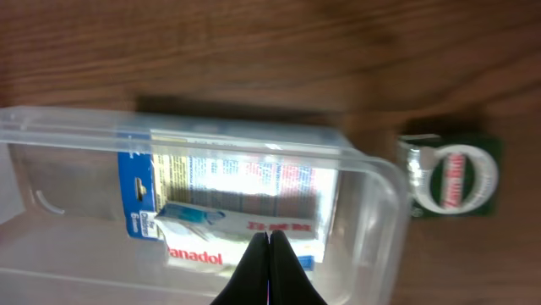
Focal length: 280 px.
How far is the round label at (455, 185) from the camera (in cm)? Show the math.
Real size ≈ 5.5 cm
Opposite edges: (440, 213), (476, 147)
Size in pixels = √((476 − 440)² + (213 − 147)²) = 75 px
Distance = focal length × real size / size in pixels = 280 × 5.5 / 75 = 20.5 cm
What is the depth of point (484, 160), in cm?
19.2
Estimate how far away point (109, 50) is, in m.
0.216
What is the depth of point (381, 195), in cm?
24.0
